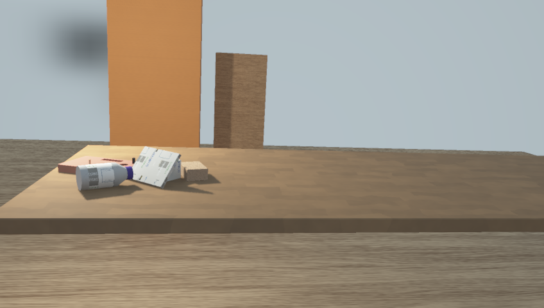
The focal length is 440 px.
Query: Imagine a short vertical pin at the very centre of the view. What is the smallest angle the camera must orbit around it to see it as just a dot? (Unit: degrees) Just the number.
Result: 78
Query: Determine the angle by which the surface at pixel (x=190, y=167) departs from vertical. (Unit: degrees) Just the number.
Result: 88
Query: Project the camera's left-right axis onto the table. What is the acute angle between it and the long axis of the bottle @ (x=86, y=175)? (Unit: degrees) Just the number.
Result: 36
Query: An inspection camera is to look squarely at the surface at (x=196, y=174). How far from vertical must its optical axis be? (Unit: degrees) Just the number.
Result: 90
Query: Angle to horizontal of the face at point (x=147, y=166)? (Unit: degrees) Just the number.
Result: 50
